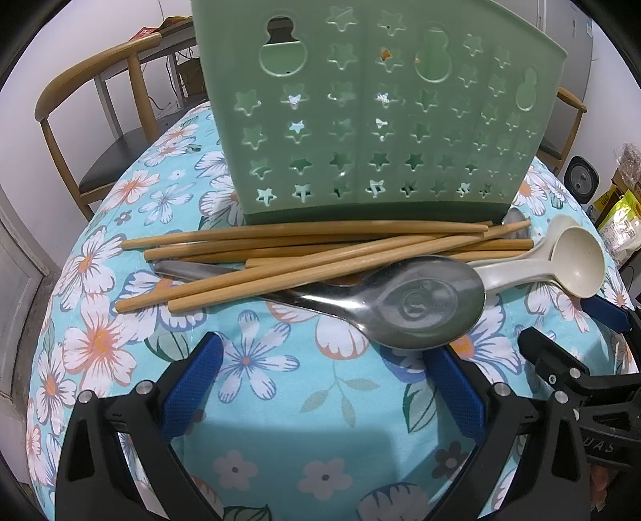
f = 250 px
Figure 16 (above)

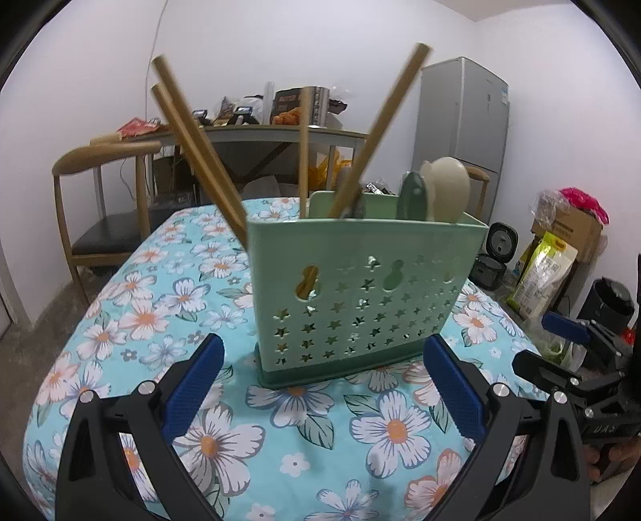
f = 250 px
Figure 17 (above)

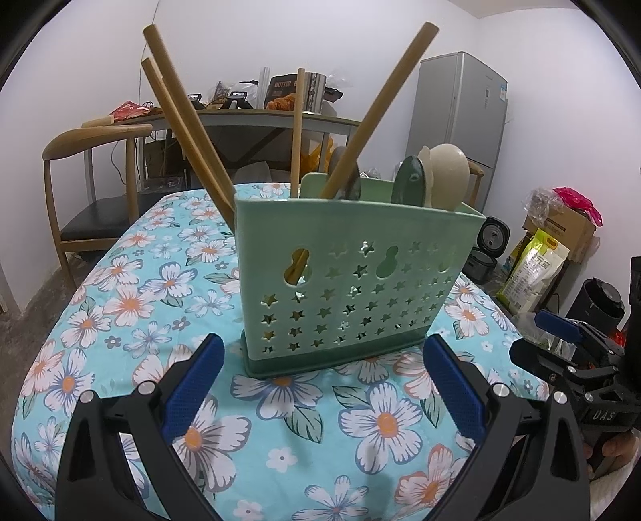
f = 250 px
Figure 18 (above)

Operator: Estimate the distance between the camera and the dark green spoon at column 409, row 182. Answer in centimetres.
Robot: 14
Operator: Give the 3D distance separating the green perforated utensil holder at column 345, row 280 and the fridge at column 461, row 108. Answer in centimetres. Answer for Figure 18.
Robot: 195
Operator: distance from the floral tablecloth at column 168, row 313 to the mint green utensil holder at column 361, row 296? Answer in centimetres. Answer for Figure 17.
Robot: 21
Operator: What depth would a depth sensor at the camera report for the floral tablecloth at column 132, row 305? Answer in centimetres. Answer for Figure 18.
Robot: 20
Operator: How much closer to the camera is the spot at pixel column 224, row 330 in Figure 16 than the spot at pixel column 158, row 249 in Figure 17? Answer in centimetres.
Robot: 24
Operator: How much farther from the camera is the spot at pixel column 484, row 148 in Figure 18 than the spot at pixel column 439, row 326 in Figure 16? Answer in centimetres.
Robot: 142
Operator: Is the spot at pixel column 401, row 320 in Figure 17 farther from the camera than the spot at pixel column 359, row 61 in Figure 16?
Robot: Yes
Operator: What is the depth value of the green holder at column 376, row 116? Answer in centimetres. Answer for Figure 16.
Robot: 8
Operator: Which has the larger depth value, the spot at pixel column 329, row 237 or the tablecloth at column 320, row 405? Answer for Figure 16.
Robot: spot at pixel column 329, row 237
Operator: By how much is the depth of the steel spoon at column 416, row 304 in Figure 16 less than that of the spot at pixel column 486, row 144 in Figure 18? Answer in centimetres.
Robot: 139
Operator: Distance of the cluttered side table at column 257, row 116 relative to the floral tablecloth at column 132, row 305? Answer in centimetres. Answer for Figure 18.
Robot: 71
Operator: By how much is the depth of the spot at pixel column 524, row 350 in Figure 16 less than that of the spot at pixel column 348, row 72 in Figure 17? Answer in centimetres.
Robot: 151
